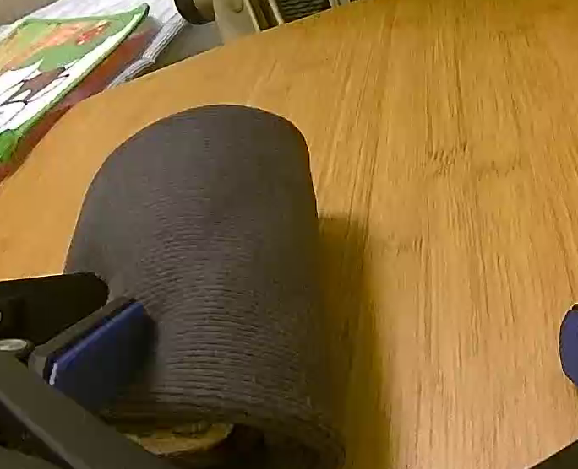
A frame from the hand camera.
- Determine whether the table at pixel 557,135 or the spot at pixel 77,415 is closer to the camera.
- the spot at pixel 77,415
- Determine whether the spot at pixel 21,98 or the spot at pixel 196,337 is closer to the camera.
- the spot at pixel 196,337
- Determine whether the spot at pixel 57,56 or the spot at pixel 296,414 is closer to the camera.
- the spot at pixel 296,414
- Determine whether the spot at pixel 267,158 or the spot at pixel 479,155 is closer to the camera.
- the spot at pixel 267,158
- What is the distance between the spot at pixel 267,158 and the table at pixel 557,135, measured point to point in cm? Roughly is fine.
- 12 cm
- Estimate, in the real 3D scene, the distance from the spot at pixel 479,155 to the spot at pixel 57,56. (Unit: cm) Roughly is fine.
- 66 cm
